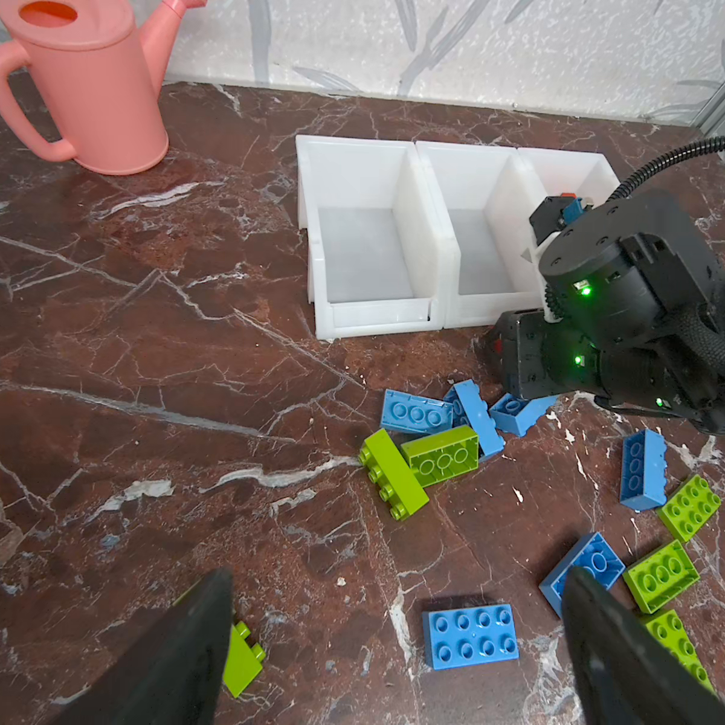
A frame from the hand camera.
Operator: Which side edge of the image is the studs-up blue lego at [469, 635] not nearer to than the green brick at [662, 575], left or right?
Robot: Right
Operator: Which of the studs-up blue lego at [469, 635] or the green brick at [662, 575] would come nearer the other if slid leftward in the camera's view?
Robot: The green brick
Operator: Turn the image a quarter turn anticlockwise: which of the studs-up blue lego at [469, 635] or the green lego at [388, 472] is then nearer the left-hand edge?
Robot: The green lego
